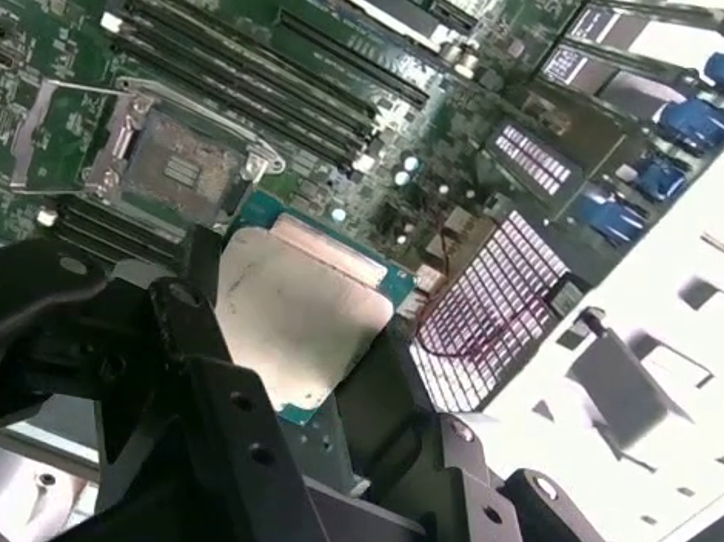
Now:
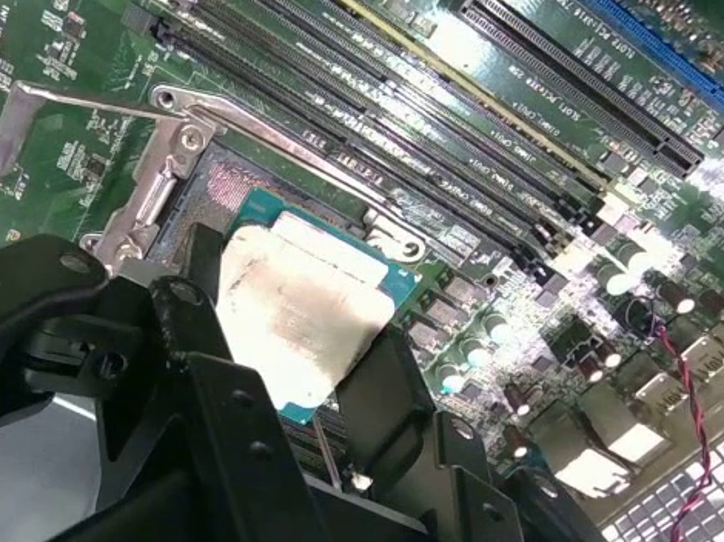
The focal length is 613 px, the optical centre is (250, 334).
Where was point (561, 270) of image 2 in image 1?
[359, 169]
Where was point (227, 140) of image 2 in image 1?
[162, 107]
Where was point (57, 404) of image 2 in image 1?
hidden
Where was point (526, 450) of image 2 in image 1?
hidden
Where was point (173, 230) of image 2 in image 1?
[136, 163]
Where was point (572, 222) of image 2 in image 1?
[360, 140]
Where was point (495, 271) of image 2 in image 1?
[330, 177]
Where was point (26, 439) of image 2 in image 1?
hidden
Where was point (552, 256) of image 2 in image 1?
[354, 162]
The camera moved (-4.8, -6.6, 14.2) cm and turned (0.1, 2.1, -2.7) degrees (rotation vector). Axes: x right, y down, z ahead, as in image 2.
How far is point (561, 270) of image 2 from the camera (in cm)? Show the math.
Same point in image 1: (359, 169)
Lens distortion: small
With the camera's turn undone = (359, 169) rotated by (-0.1, -2.1, 2.7) degrees = (343, 176)
Shift in x = 343 - 561 = -218 px
Pixels from centre = 343 - 250 = 93 px
Depth = (focal length * move right - pixels from centre * move ahead) / shift = (613 * (-4.8) - 93 * 14.2) / (-218) = (-2942.4 - 1320.6) / (-218) = -4263 / (-218) = 19.6 cm
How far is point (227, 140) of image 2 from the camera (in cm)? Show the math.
Same point in image 1: (162, 107)
Lens distortion: small
With the camera's turn undone = (162, 107) rotated by (-0.1, -2.1, 2.7) degrees = (150, 102)
Shift in x = 150 - 227 = -77 px
Pixels from centre = 150 - 250 = -100 px
Depth = (focal length * move right - pixels from centre * move ahead) / shift = (613 * (-4.8) - (-100) * 14.2) / (-77) = (-2942.4 - (-1420)) / (-77) = -1522.4 / (-77) = 19.8 cm
